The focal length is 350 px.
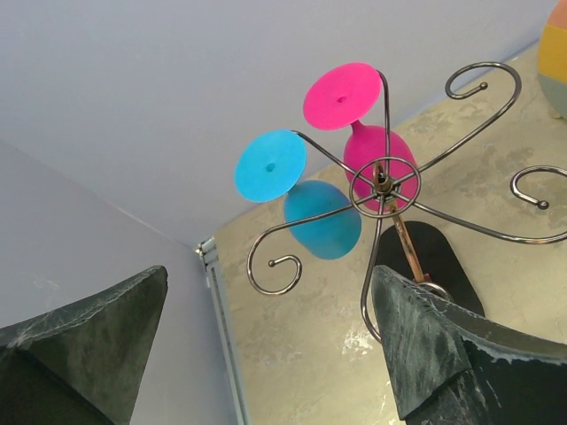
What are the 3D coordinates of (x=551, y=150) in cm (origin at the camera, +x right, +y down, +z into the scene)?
(41.4, -10.3, 53.5)

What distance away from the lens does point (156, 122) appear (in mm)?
547

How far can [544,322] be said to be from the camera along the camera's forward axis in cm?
44.7

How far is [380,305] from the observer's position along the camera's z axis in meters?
0.13

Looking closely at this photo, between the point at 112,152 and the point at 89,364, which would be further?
the point at 112,152

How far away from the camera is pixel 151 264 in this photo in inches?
25.42

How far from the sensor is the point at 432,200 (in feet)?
1.93

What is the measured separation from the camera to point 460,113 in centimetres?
63.6

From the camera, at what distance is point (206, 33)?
1.547 ft

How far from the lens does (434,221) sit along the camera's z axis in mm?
570

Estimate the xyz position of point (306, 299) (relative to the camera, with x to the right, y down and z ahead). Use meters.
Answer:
(0.034, 0.150, 0.614)

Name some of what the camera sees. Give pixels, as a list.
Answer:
- pink glass [372,151]
- blue glass [323,229]

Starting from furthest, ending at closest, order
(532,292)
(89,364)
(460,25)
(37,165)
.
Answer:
(460,25) > (37,165) > (532,292) > (89,364)

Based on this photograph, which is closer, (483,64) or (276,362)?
(483,64)

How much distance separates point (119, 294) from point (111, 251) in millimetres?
522

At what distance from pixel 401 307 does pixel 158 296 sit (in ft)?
0.30

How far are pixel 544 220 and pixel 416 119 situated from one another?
29.1cm

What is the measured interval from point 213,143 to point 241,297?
0.30m
